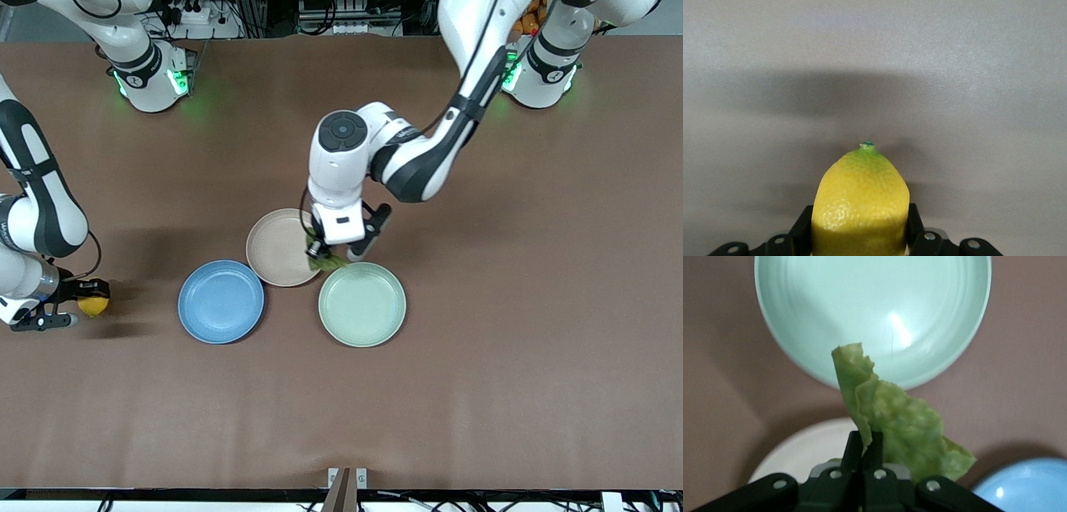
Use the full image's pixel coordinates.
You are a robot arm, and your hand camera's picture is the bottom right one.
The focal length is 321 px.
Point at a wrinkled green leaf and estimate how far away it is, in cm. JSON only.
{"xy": [896, 419], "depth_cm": 14.8}
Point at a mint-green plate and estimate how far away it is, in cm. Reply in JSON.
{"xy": [873, 261], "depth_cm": 28.2}
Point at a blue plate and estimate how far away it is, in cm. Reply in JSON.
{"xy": [1049, 497], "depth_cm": 35.5}
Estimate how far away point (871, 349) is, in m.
0.29
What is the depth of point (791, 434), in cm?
29.9
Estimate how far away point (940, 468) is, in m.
0.14
